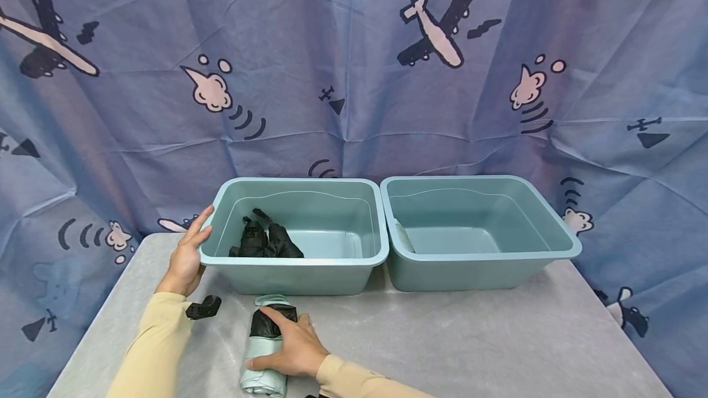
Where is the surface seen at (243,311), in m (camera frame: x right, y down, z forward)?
(-0.217, 0.244, 0.555)

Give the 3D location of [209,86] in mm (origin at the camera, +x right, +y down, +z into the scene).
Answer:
(-254, -220, 499)

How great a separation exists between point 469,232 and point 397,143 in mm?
328

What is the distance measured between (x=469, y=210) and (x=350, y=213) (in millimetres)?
304

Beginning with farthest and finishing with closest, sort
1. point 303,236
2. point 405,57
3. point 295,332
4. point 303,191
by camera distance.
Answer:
point 303,236 → point 303,191 → point 405,57 → point 295,332

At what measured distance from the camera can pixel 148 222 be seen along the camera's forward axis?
2.233ft

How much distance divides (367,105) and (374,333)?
0.462m

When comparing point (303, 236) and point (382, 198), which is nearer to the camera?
point (382, 198)

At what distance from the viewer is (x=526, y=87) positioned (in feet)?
1.865

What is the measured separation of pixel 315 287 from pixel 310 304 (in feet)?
0.143

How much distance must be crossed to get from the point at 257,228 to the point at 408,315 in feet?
1.259

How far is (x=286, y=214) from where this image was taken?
2.220 ft

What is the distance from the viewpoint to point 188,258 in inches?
16.78

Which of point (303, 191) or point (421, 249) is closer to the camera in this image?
point (303, 191)

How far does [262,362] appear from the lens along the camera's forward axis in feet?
1.410

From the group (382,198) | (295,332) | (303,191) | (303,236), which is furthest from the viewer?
(303,236)

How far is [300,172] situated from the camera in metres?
0.656

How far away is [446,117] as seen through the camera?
1.885 feet

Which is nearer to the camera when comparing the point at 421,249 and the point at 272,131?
the point at 272,131

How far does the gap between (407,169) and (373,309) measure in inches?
13.29

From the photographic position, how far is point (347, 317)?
56.2 centimetres

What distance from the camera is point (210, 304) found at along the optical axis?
44.5 cm

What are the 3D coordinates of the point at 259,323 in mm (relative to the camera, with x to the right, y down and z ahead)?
(-170, 247, 507)
